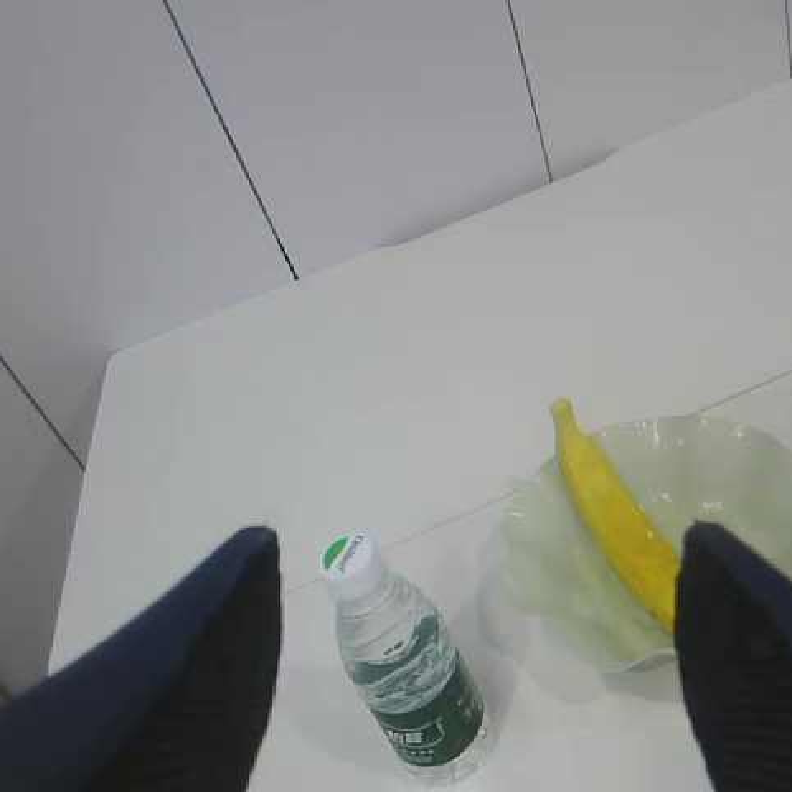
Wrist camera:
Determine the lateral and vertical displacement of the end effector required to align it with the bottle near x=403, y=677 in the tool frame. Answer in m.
0.035 to the left, 0.232 down

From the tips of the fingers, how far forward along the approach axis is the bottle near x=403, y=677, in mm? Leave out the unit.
241

